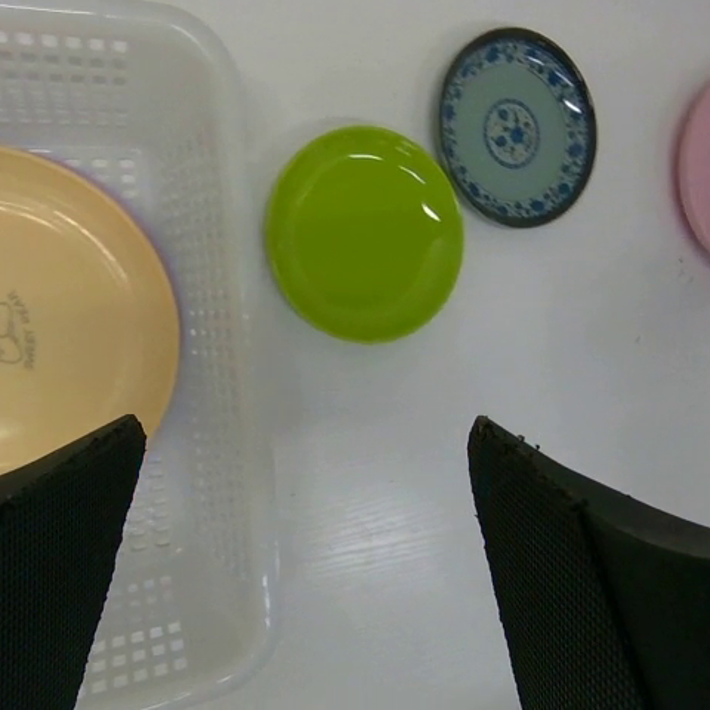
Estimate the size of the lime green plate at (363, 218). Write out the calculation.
Physical span ≈ 15.1 cm
Endpoints: (364, 126), (364, 342)
Span in pixels = 342 - 126 = 216 px
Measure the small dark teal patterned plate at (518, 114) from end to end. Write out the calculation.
Physical span ≈ 15.1 cm
Endpoints: (518, 28), (518, 227)
Span in pixels = 227 - 28 = 199 px
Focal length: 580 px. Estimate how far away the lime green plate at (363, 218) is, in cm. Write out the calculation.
Distance = focal length × physical span / span in pixels = 580 × 15.1 / 216 = 40.5 cm
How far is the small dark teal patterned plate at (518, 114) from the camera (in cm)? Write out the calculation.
Distance = focal length × physical span / span in pixels = 580 × 15.1 / 199 = 44.0 cm
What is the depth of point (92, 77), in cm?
29.5
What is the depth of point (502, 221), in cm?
45.0
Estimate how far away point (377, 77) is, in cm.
41.8
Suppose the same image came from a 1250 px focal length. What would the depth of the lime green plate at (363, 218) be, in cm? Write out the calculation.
Distance = focal length × physical span / span in pixels = 1250 × 15.1 / 216 = 87.4 cm
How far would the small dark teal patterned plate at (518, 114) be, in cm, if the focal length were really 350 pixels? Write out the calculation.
Distance = focal length × physical span / span in pixels = 350 × 15.1 / 199 = 26.6 cm
